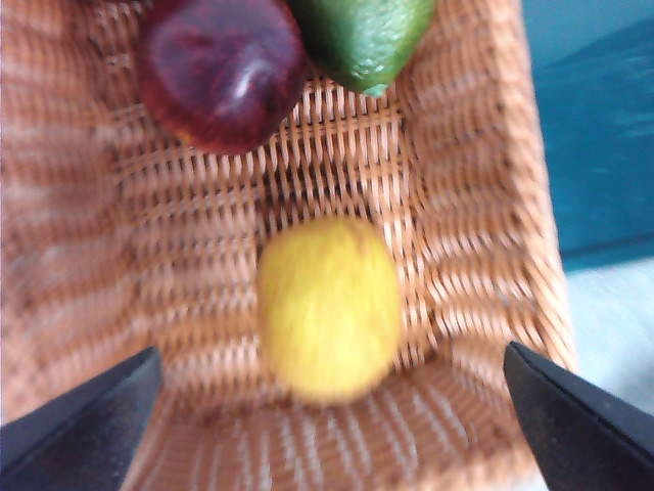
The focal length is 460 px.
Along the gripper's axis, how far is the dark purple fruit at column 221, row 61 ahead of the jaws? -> Approx. 5.8 cm
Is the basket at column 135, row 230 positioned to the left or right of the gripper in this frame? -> Left
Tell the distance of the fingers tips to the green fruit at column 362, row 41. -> Approx. 11.5 cm
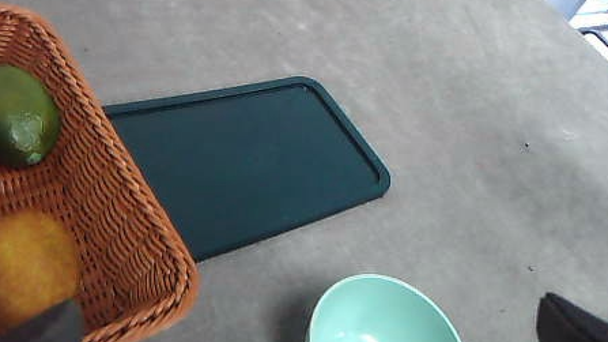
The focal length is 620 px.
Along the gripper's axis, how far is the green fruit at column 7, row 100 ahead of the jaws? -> Approx. 31.0 cm
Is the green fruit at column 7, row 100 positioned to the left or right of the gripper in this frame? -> Left
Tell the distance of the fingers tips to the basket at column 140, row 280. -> Approx. 31.2 cm
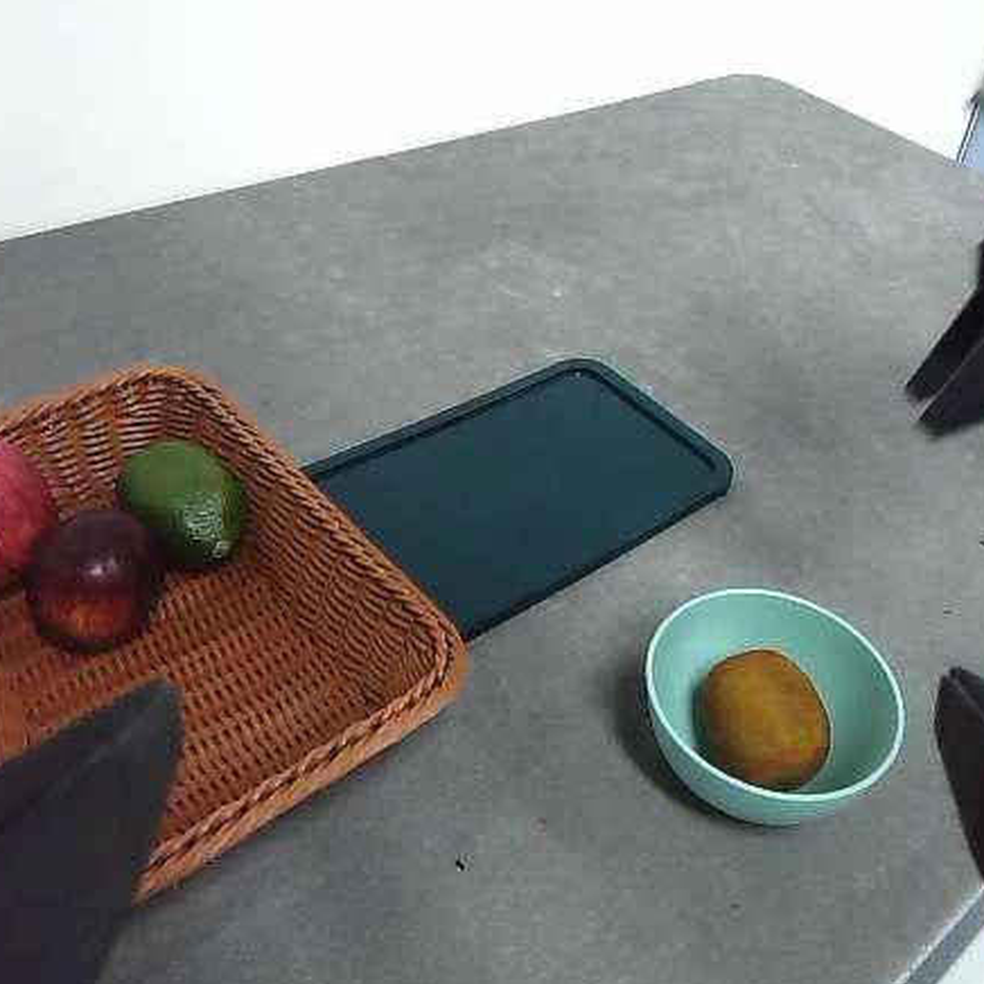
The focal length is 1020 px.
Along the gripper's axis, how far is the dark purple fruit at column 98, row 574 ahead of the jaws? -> Approx. 32.3 cm
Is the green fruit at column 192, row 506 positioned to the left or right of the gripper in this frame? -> Left
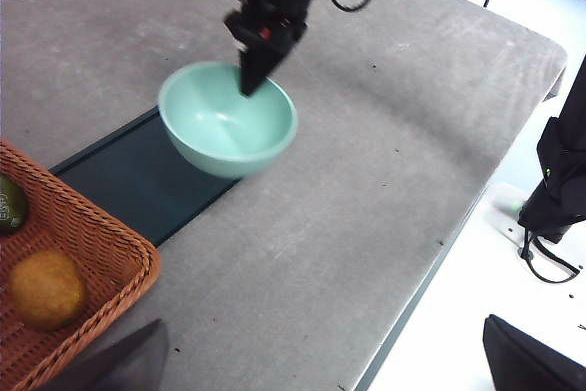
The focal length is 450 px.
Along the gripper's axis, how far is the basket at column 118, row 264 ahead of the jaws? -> Approx. 29.0 cm
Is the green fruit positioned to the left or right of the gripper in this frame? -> Left
